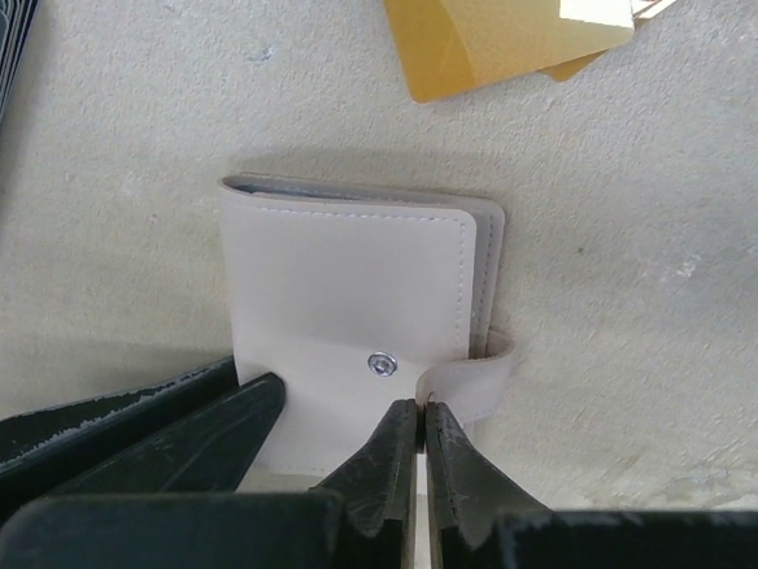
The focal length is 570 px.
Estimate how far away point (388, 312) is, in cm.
16.2
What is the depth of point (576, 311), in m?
0.175
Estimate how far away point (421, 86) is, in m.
0.137
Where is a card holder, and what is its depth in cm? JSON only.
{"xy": [361, 263], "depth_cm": 15.5}
